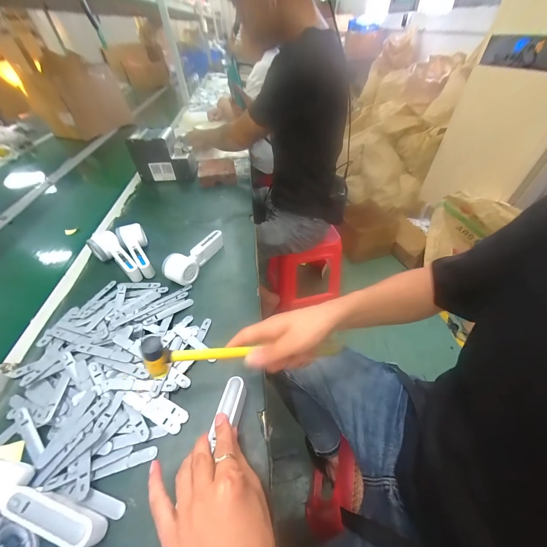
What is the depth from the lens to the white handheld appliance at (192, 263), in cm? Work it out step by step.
Edges: (163, 275), (223, 242)
Physical size across the line of sight ~ 15.7 cm
Size in the image = sqrt((223 - 163)**2 + (275 - 242)**2) = 68 px
Focal length ~ 240 px
Depth = focal length * physical size / size in the image = 240 * 15.7 / 68 = 55.4 cm
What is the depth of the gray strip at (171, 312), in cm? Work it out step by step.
Edges: (143, 324), (193, 300)
Physical size across the line of sight ~ 10.6 cm
Size in the image = sqrt((193 - 143)**2 + (324 - 300)**2) = 55 px
Depth = focal length * physical size / size in the image = 240 * 10.6 / 55 = 46.3 cm
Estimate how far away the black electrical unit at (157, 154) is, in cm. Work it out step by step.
Edges: (130, 155), (194, 155)
Physical size across the line of sight ~ 23.7 cm
Size in the image = 194 - 130 = 64 px
Depth = focal length * physical size / size in the image = 240 * 23.7 / 64 = 88.9 cm
